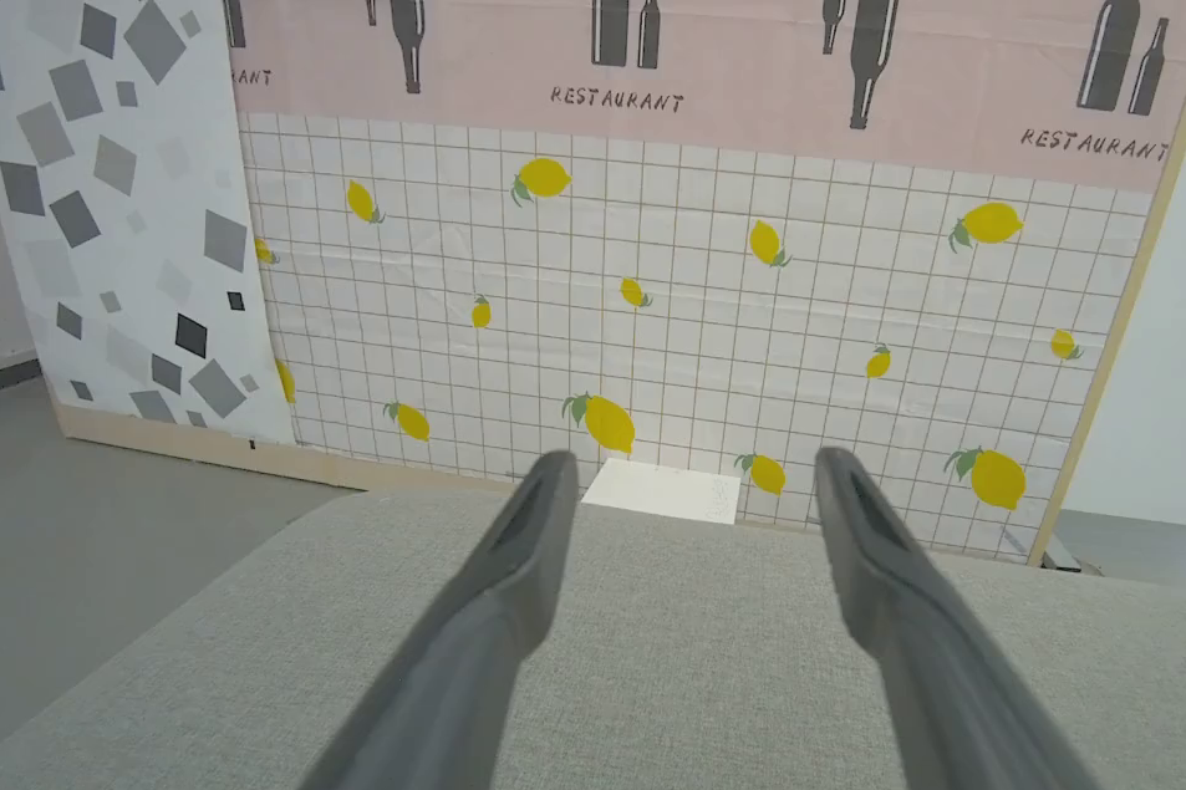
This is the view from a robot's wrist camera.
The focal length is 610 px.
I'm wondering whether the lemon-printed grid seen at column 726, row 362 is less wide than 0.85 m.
yep

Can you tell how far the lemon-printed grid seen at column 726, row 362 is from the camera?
approx. 0.890 m

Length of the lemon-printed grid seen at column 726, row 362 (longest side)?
approx. 1.236 m

